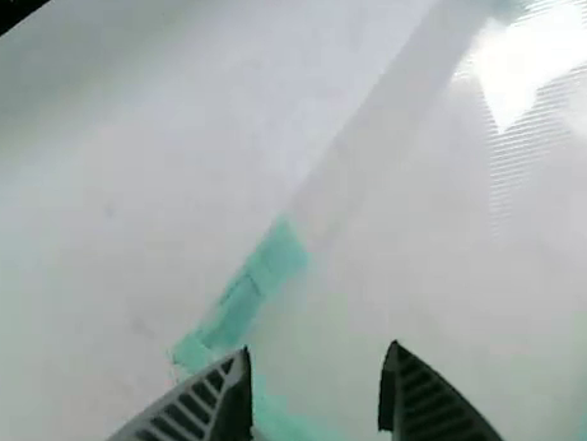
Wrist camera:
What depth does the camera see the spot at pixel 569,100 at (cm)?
21 centimeters.
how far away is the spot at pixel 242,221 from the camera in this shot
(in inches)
9 inches.
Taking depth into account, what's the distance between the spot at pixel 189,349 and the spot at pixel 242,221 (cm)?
6 centimeters.
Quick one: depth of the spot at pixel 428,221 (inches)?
8 inches.
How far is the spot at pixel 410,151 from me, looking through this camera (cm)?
23 centimeters.
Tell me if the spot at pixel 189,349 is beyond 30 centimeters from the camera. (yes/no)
No.
